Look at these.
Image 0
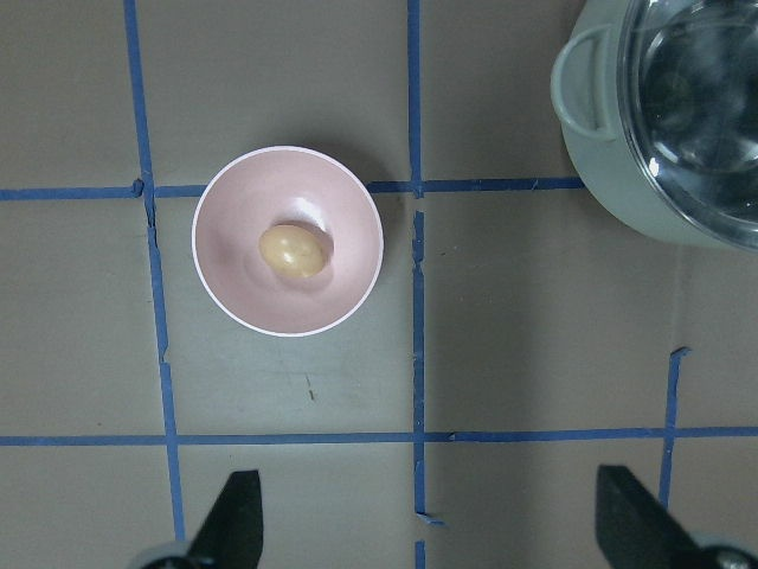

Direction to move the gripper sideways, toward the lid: right.
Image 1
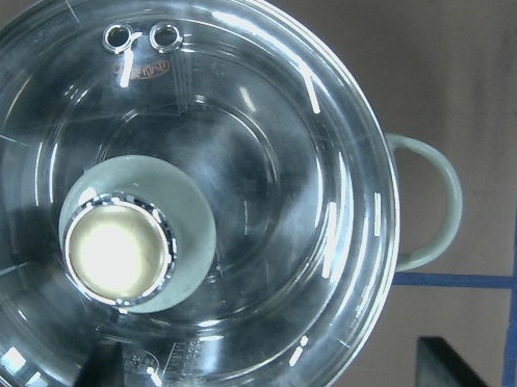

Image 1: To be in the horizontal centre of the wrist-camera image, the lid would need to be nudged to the right.
